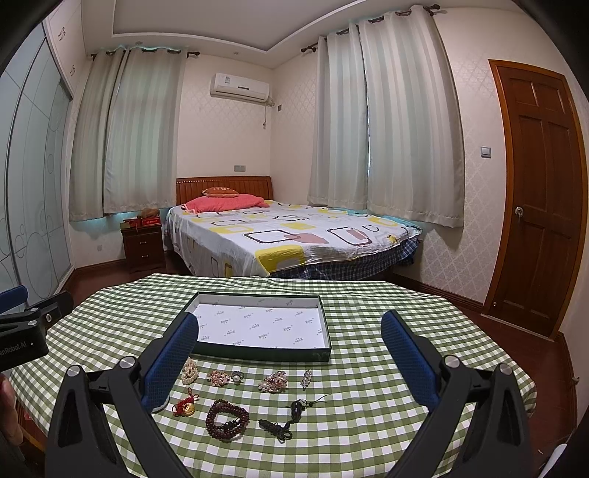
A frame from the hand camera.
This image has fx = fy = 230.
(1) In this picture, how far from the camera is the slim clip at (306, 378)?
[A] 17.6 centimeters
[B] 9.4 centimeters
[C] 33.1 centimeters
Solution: [C]
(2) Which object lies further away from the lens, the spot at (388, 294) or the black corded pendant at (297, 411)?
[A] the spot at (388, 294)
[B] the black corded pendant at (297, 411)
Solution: [A]
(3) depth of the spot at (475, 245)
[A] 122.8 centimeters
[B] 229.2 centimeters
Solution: [A]
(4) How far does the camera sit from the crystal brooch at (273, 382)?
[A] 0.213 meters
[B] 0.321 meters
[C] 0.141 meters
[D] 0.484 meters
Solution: [B]
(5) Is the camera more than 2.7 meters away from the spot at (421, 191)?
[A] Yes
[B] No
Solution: [B]
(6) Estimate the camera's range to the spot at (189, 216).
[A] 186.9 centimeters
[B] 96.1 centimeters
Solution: [A]
